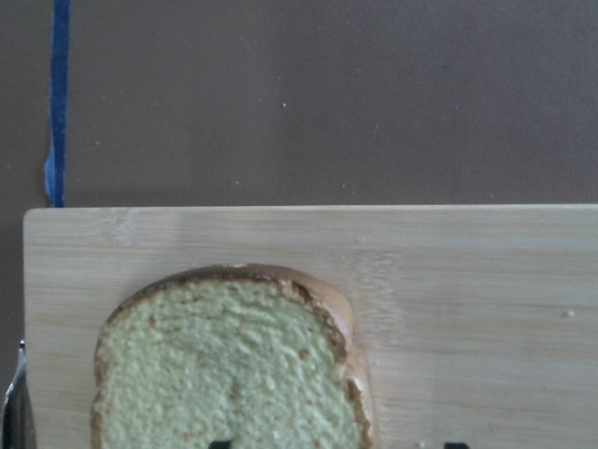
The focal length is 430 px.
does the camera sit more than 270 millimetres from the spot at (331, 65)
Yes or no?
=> no
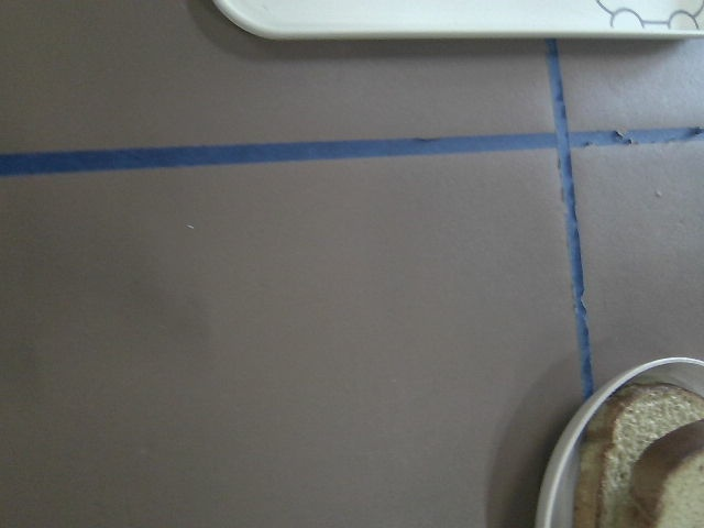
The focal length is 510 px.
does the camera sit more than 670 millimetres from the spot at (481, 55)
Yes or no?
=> no
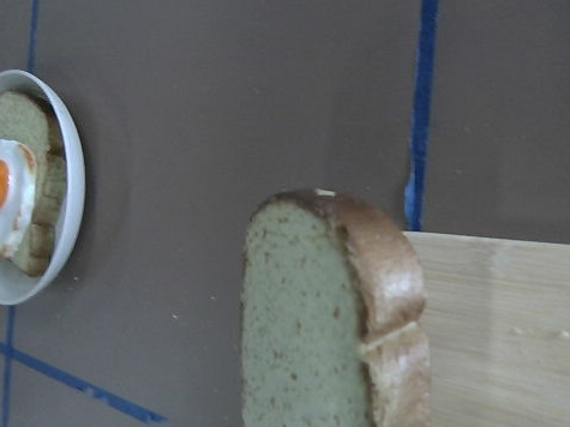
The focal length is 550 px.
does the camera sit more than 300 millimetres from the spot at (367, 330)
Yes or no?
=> no
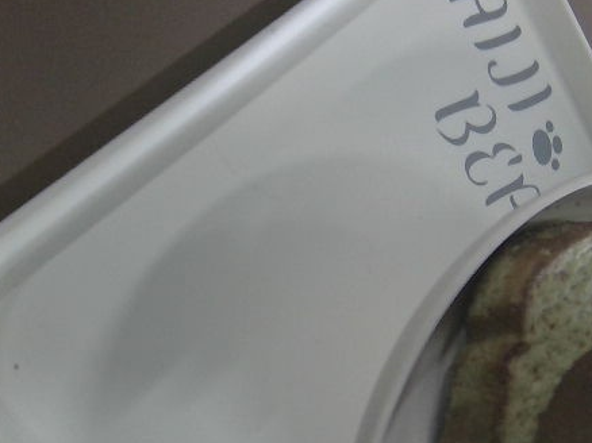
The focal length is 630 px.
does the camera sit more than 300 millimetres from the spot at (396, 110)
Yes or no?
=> no
